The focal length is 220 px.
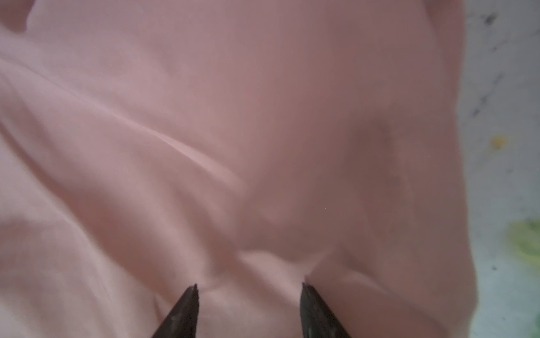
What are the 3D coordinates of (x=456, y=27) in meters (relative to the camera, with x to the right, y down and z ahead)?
(0.063, -0.045, 0.081)

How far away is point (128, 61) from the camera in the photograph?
86 mm

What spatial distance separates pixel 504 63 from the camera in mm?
82

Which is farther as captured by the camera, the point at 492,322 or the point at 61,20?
the point at 492,322

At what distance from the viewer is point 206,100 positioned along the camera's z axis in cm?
9.0

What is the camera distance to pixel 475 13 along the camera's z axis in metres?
0.08

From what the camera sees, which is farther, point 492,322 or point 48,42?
point 492,322

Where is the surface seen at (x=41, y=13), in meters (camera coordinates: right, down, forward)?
(-0.097, -0.062, 0.084)

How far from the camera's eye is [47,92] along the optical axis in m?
0.09

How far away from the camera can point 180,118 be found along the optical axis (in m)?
0.09

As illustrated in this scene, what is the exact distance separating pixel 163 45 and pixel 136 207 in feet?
0.24

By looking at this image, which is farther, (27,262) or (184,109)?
(27,262)

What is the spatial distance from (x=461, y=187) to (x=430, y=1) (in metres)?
0.07

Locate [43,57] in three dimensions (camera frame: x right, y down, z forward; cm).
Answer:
(-10.0, -4.7, 8.7)

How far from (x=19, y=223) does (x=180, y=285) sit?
0.325 feet

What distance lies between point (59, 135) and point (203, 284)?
103 mm

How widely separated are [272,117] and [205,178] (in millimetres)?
41

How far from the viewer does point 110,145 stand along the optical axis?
0.322ft

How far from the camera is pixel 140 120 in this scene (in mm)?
94

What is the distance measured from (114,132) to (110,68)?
27 millimetres

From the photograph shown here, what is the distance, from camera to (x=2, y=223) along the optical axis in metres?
0.11
